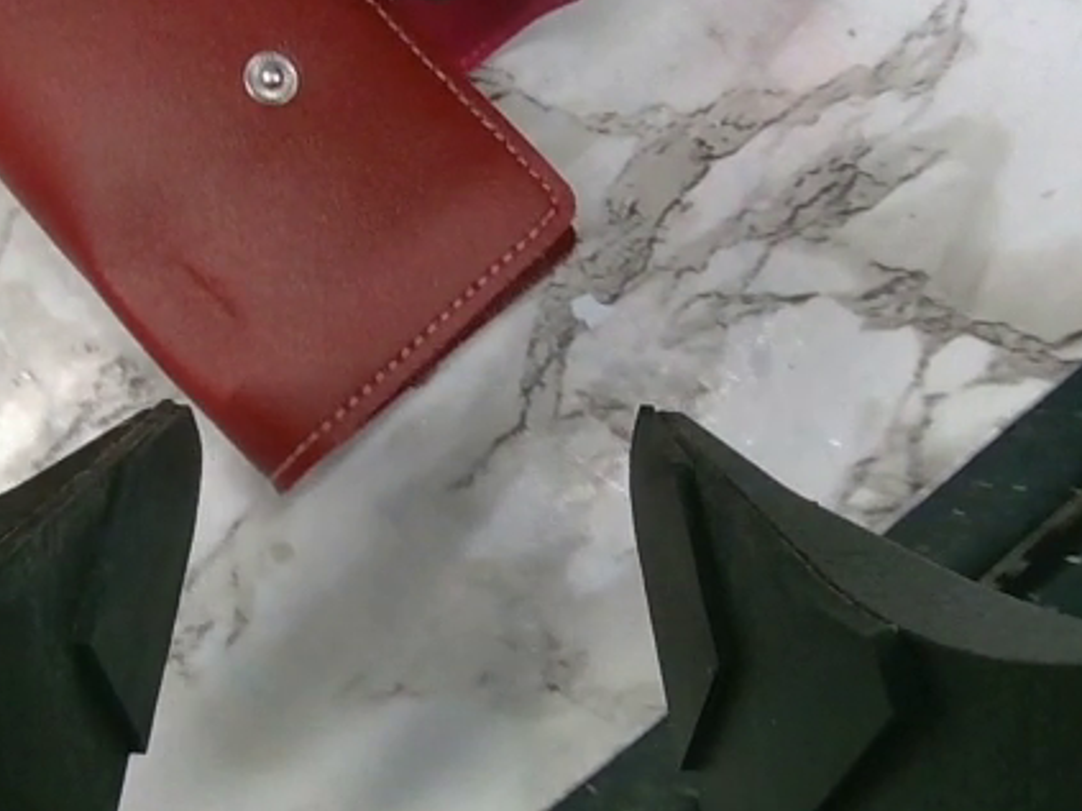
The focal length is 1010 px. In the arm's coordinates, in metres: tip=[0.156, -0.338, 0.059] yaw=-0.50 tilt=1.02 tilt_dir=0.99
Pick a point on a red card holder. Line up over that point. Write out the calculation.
Red card holder: pixel (234, 121)
Spot straight below the gripper: (391, 439)
Error right in the picture ≈ -0.029 m
Error up in the picture ≈ 0.053 m
Picture right, in the arm's axes = (cos(yaw), sin(yaw)) = (cos(-0.50), sin(-0.50)) = (0.878, -0.479)
Picture up, in the arm's axes = (-sin(yaw), cos(yaw)) = (0.479, 0.878)
Move = error right × picture right + error up × picture up = -0.029 × (0.878, -0.479) + 0.053 × (0.479, 0.878) = (0.000, 0.060) m
New position = tip + move = (0.156, -0.338) + (0.000, 0.060) = (0.156, -0.278) m
Length of the move = √(0.000² + 0.060²) = 0.060 m
Lined up before moving (within 0.02 m)? 0.060 ≥ 0.02, so no
